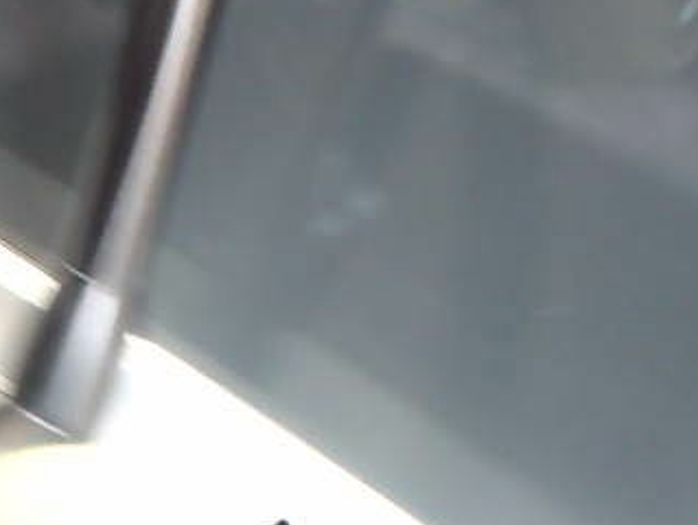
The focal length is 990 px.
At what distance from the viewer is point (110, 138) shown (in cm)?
27.2

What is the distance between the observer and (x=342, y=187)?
347 mm

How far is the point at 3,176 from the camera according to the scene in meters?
0.415

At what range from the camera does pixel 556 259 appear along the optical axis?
1.066 feet

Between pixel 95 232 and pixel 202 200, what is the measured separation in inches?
3.65

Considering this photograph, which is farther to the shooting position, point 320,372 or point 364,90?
point 320,372

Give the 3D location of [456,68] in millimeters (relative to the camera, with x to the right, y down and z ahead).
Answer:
(34, -61, 310)

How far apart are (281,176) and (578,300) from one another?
0.366 ft

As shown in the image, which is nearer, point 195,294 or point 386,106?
point 386,106

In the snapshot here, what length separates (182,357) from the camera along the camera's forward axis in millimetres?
414

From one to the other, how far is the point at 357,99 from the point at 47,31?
0.432 feet

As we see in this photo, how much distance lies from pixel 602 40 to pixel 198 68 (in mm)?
118

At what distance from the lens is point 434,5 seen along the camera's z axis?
11.98 inches

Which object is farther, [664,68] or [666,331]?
[666,331]

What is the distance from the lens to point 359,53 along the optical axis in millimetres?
322

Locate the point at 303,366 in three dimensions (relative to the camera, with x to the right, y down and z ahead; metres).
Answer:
(-0.018, 0.040, 0.389)

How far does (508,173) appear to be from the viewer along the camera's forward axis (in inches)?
12.53

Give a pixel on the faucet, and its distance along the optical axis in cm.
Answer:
(182,9), 25.4 cm
